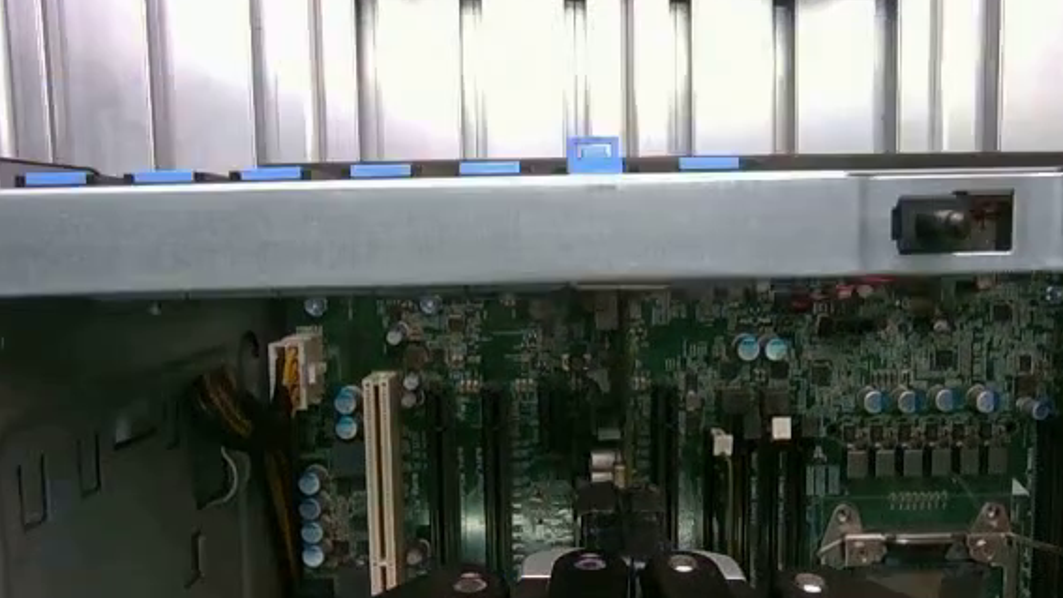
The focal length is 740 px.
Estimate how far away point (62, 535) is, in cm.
16.0
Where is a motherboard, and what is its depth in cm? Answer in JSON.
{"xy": [782, 420], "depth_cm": 25.5}
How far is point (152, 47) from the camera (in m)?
0.282
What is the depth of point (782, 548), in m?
0.274
